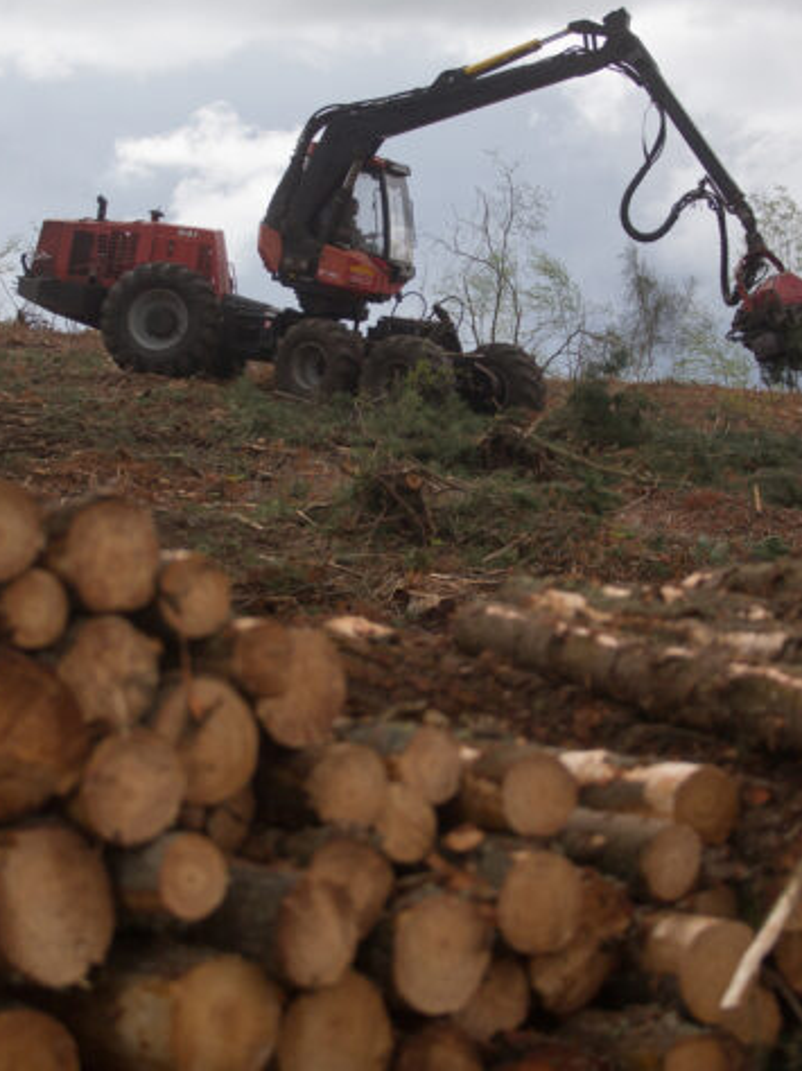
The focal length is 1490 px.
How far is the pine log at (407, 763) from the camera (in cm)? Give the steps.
Endpoints: (355, 722), (458, 791)
Physical span ≈ 32.1 cm
Span in the image = √((458 - 355)² + (791 - 722)²) = 124 px
Depth = focal length × physical span / span in the image = 1490 × 32.1 / 124 = 385.7 cm
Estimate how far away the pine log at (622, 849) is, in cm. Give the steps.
Endpoints: (572, 814), (698, 878)
Physical span ≈ 36.4 cm
Span in the image = √((698 - 572)² + (878 - 814)²) = 141 px
Depth = focal length × physical span / span in the image = 1490 × 36.4 / 141 = 384.7 cm
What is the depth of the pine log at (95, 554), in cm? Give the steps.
Endpoints: (101, 496), (101, 614)
Physical span ≈ 27.9 cm
Span in the image = 614 - 496 = 118 px
Depth = focal length × physical span / span in the image = 1490 × 27.9 / 118 = 352.3 cm
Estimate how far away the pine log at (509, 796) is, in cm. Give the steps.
Endpoints: (457, 797), (578, 796)
Physical span ≈ 31.3 cm
Span in the image = √((578 - 457)² + (797 - 796)²) = 121 px
Depth = focal length × physical span / span in the image = 1490 × 31.3 / 121 = 385.4 cm
